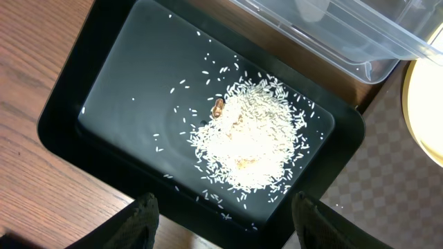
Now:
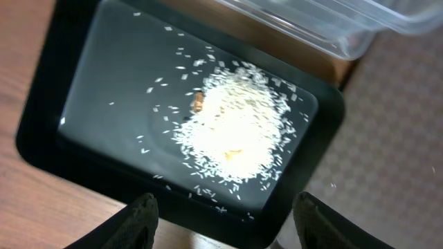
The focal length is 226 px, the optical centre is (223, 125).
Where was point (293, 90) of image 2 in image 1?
[312, 107]
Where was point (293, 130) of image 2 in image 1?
[307, 146]
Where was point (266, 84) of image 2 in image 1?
[286, 98]
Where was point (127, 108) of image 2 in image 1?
[147, 106]
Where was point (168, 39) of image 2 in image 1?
[197, 43]
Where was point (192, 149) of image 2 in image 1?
[205, 153]
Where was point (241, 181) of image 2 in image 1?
[249, 191]
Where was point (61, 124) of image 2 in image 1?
[82, 113]
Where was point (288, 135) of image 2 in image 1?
[301, 151]
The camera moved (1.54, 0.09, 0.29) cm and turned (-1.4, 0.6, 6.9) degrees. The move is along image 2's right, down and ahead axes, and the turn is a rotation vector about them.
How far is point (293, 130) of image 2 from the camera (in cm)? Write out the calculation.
In image 1: (307, 146)
Lens distortion: small
Without the rotation = (307, 146) rotated by (1.4, -0.6, -6.9) degrees = (306, 130)
Parallax in x = 306 - 293 = 13 px
Pixels from centre = 306 - 223 = 83 px
Depth = (focal length * move right - pixels from centre * move ahead) / parallax = (226 * 1.54 - 83 * 0.29) / 13 = (348.04 - 24.07) / 13 = 323.97 / 13 = 24.9 cm
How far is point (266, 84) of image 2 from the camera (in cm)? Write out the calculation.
In image 1: (286, 98)
Lens distortion: small
Without the rotation = (286, 98) rotated by (1.4, -0.6, -6.9) degrees = (280, 85)
Parallax in x = 280 - 266 = 14 px
Pixels from centre = 280 - 223 = 57 px
Depth = (focal length * move right - pixels from centre * move ahead) / parallax = (226 * 1.54 - 57 * 0.29) / 14 = (348.04 - 16.53) / 14 = 331.51 / 14 = 23.7 cm
